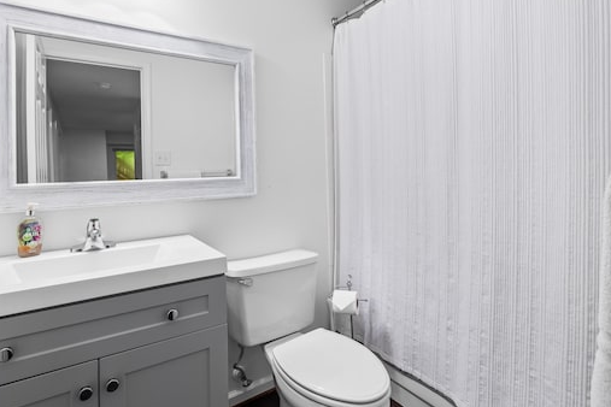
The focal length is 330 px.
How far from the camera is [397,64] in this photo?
1.58 metres

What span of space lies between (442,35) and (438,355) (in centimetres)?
138

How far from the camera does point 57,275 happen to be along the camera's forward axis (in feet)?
3.71

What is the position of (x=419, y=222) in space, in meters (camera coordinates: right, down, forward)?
(0.52, 0.08, 1.54)

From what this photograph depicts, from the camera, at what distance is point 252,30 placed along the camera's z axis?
1661 mm

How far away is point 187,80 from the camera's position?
150 centimetres

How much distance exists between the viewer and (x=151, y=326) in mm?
1031

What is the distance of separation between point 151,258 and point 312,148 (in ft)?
3.51

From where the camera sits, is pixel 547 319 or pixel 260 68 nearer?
pixel 547 319

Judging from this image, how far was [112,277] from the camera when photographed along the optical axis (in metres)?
0.94

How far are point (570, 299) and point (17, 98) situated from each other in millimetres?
2024

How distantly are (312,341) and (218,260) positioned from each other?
63 cm

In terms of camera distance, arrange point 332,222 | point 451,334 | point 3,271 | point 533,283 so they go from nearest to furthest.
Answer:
1. point 3,271
2. point 533,283
3. point 451,334
4. point 332,222

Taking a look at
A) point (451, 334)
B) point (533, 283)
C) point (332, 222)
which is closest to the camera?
point (533, 283)

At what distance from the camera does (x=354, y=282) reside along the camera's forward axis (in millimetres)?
1902

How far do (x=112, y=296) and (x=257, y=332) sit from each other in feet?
2.33

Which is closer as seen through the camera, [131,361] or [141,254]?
[131,361]

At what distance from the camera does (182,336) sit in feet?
3.58

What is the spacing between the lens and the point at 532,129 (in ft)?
3.75

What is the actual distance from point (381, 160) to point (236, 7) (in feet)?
3.56

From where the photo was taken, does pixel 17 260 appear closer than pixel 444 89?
Yes

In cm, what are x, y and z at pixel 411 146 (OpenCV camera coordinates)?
(49, -27, 155)

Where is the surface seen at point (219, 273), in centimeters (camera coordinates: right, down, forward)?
(-31, 25, 115)
